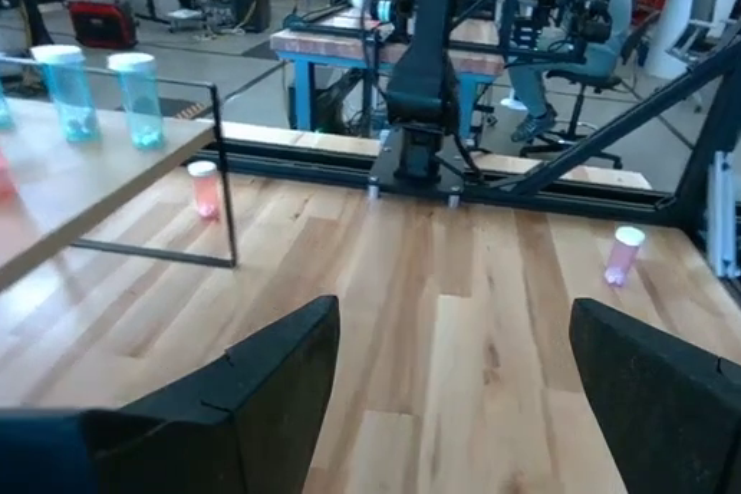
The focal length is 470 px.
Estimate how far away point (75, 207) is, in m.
0.260
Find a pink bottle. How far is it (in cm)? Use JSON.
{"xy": [204, 171], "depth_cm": 51.5}
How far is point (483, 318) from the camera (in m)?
0.435
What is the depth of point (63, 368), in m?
0.344
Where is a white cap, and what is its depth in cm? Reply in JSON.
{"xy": [53, 55], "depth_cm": 31.0}
